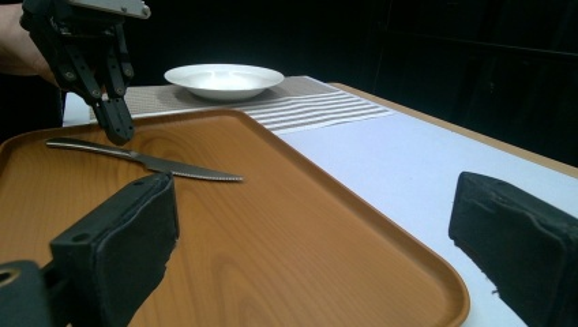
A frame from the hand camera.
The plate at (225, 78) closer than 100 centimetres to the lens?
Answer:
yes
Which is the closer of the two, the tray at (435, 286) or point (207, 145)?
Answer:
the tray at (435, 286)
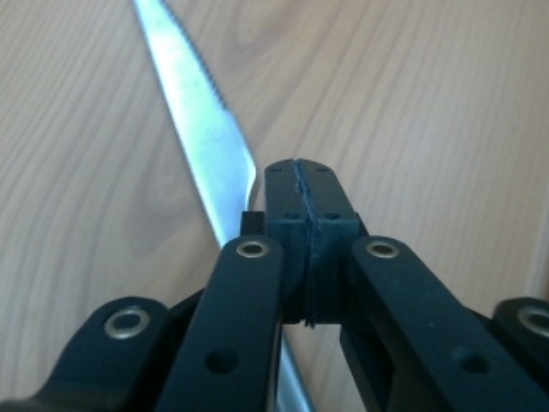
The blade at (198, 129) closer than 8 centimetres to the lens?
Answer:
no
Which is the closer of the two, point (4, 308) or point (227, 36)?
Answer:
point (4, 308)
